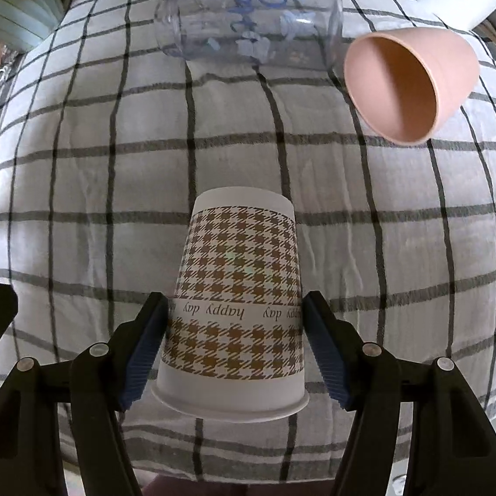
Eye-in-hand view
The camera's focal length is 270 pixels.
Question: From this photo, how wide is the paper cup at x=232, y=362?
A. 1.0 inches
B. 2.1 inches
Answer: B. 2.1 inches

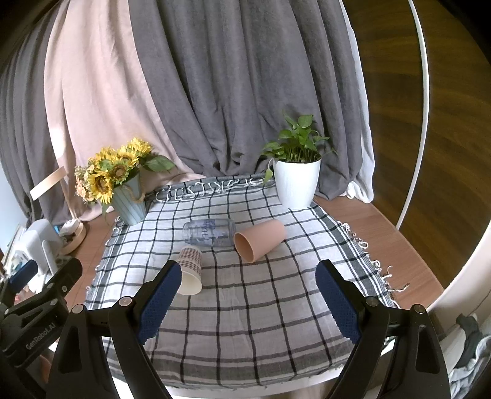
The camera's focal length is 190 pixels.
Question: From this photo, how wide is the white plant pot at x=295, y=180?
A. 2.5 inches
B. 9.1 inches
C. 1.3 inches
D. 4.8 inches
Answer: D. 4.8 inches

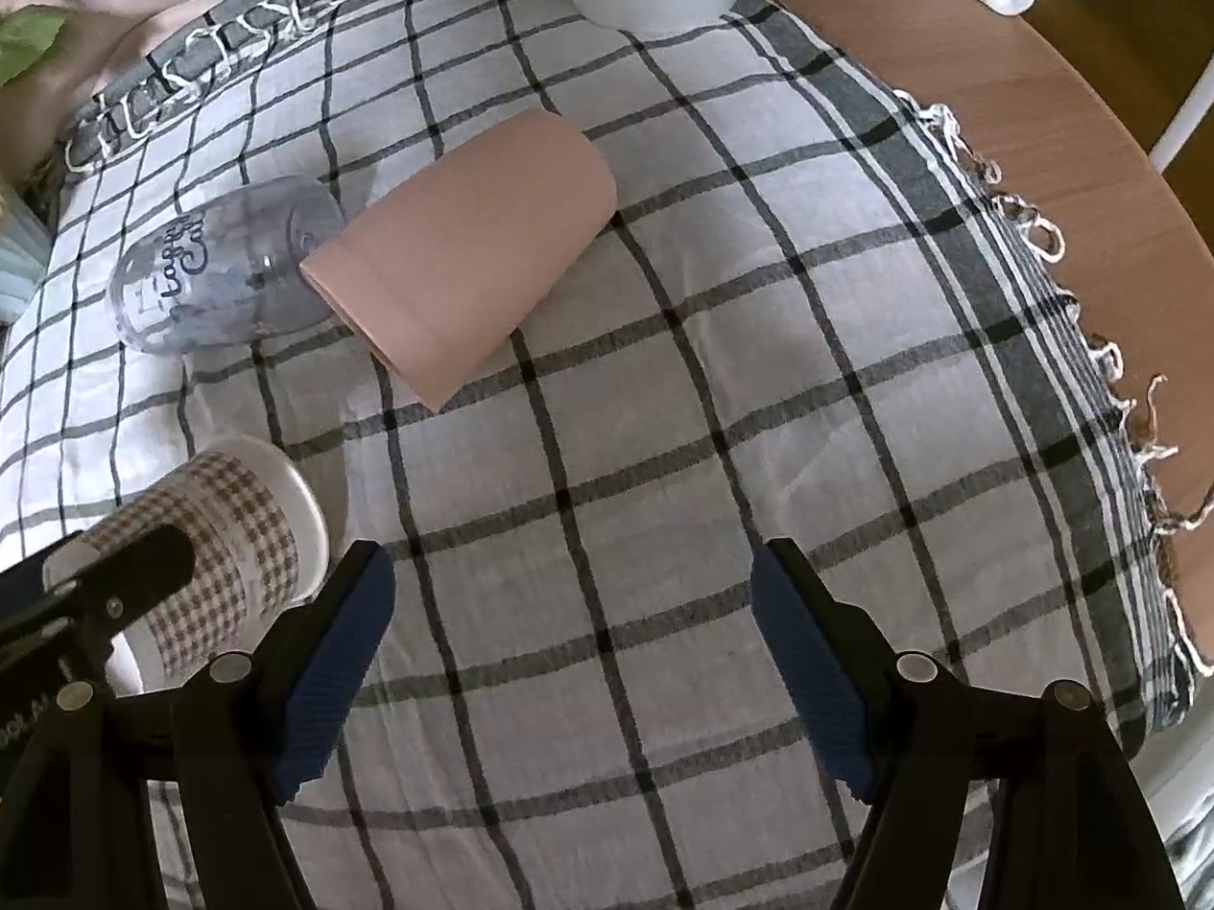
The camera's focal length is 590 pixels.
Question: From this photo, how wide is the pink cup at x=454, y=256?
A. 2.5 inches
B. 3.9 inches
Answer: A. 2.5 inches

